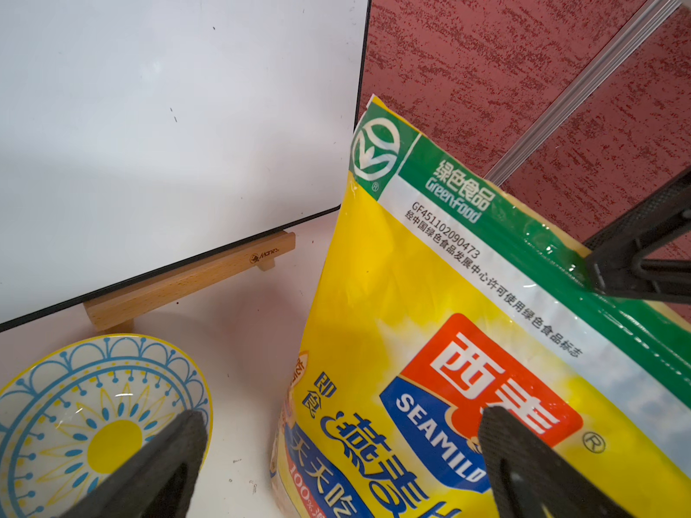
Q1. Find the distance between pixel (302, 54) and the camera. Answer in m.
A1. 0.274 m.

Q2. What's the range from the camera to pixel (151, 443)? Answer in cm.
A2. 7.7 cm.

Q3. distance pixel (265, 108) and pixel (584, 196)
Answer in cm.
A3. 67.0 cm.

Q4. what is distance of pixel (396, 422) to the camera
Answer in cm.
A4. 16.6 cm.

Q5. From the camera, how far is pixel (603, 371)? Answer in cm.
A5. 12.4 cm.

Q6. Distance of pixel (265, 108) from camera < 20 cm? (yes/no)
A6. No.

